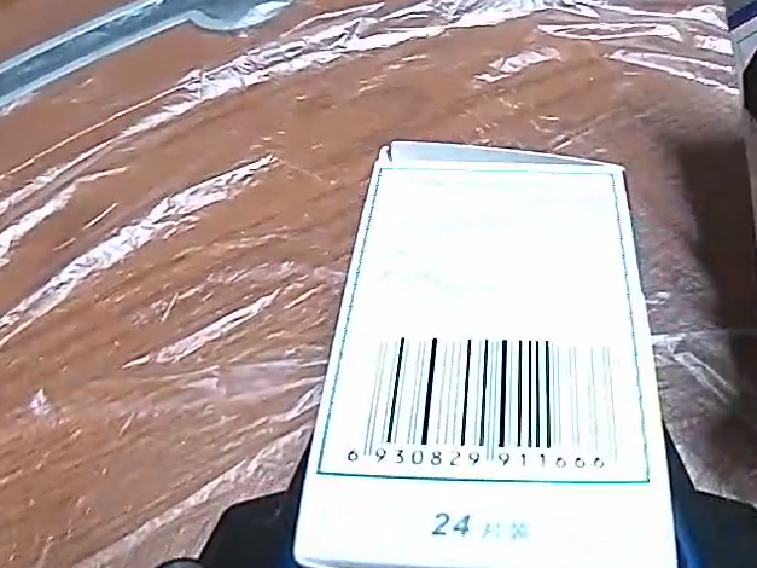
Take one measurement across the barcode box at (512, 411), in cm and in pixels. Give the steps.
Physical span ≈ 4.8 cm
Edges: (322, 396), (659, 424)
Span in pixels = √((659 - 322)² + (424 - 396)²) = 338 px
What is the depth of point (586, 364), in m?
0.108
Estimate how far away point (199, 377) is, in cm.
17.2
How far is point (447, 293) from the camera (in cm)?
11.6
